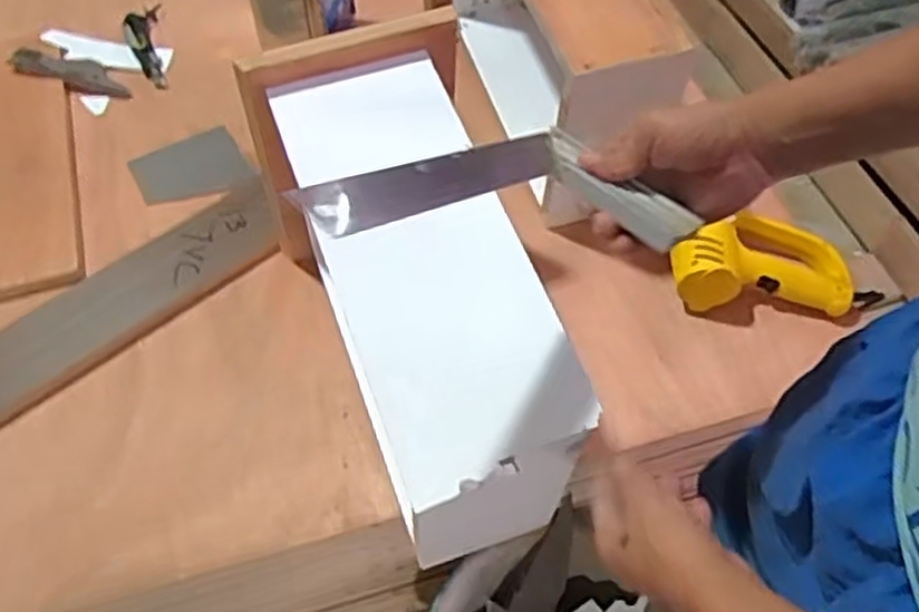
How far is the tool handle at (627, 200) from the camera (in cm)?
56.9
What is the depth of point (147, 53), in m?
1.257
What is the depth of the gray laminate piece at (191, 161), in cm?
113.7
